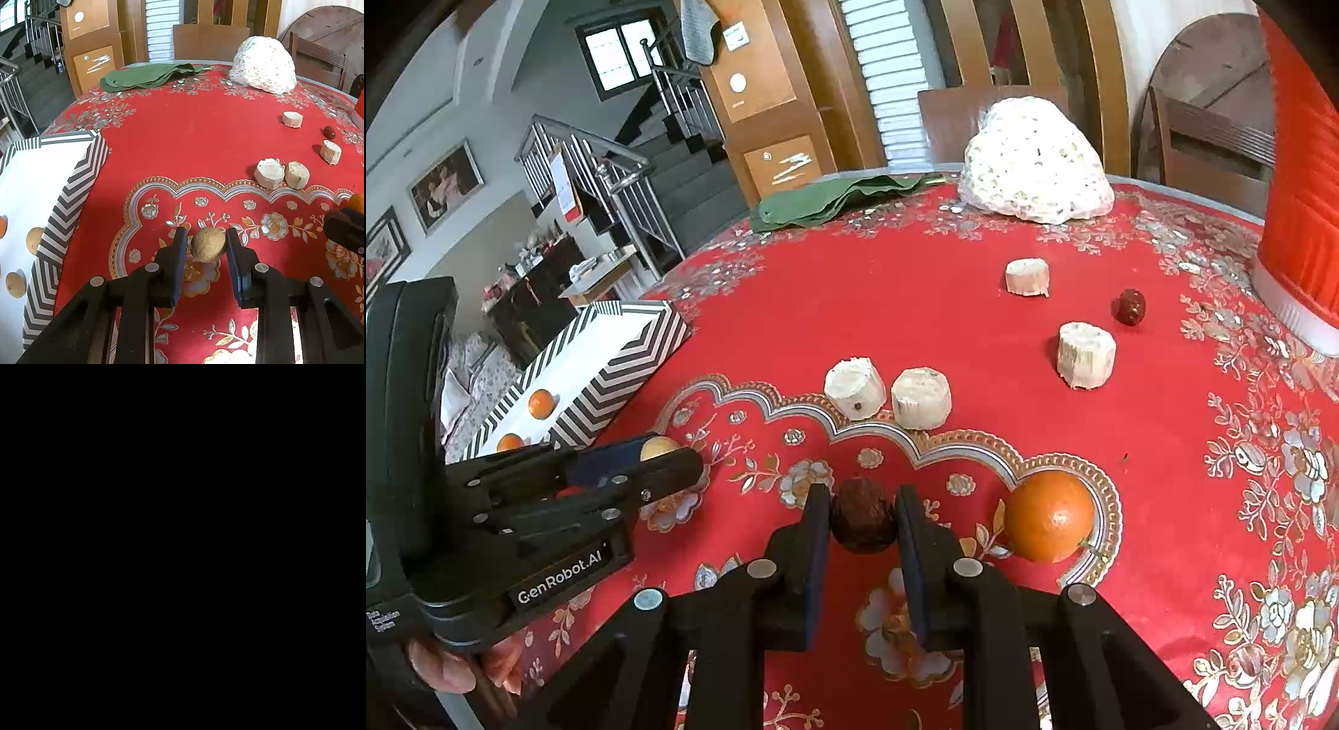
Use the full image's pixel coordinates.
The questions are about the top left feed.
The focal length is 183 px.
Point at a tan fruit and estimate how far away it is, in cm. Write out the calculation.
Position in the image: (209, 245)
Edge pixels: (207, 226), (207, 263)
Apparent span = 263 - 226 = 37 px
Real span ~ 2.3 cm
Depth = focal length * real span / apparent span = 183 * 2.3 / 37 = 11.4 cm
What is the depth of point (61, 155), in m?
0.195
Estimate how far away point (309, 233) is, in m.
0.151
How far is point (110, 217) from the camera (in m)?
0.153
